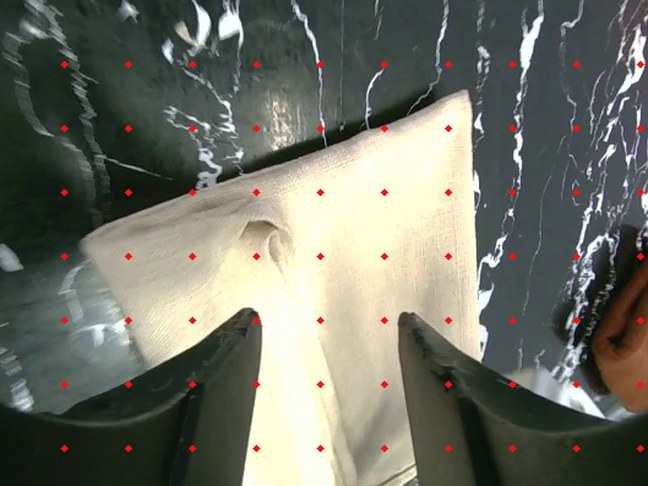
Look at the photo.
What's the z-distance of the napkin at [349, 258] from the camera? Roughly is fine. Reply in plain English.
The distance from the camera to the napkin at [349, 258] is 0.23m.
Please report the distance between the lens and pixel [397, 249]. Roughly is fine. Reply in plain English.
In this image, the depth of pixel [397, 249] is roughly 0.25m.
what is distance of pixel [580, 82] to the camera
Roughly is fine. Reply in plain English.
The distance between the lens and pixel [580, 82] is 0.30m.
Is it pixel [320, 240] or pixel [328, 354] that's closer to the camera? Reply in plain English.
Between pixel [320, 240] and pixel [328, 354], the one more in the foreground is pixel [320, 240].
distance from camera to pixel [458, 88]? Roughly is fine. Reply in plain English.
Looking through the camera, pixel [458, 88] is about 0.24m away.
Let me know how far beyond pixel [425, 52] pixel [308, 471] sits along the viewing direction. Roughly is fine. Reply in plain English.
Behind pixel [425, 52], at a greater camera distance, sits pixel [308, 471], by 0.04m.
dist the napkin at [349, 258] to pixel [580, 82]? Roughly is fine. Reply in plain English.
The straight-line distance between the napkin at [349, 258] and pixel [580, 82] is 0.20m.
